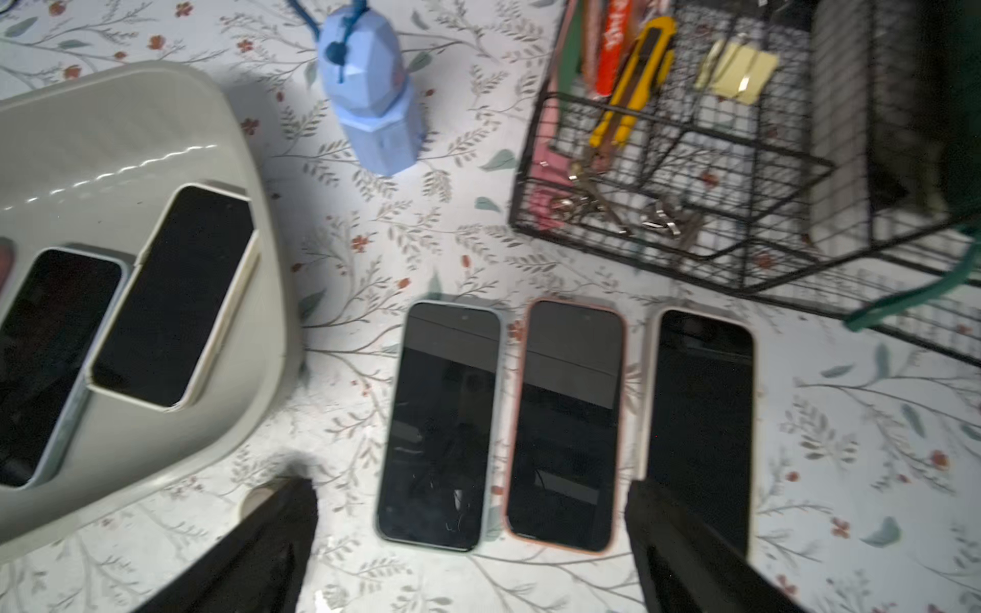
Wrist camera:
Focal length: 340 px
Q: Lateral offset, tool tip to the red packet at (615, 37)? (in millimeters) Positive means right.
A: +92
Q: How far ahead of your fingertips is the red packet at (615, 37), counting only the way the gripper faces? (in millimeters)
A: 225
Q: How much higher or lower than the tool line is the red packet at (615, 37), as seen by the wrist camera? (in millimeters) Use signs: + is up.
A: +135
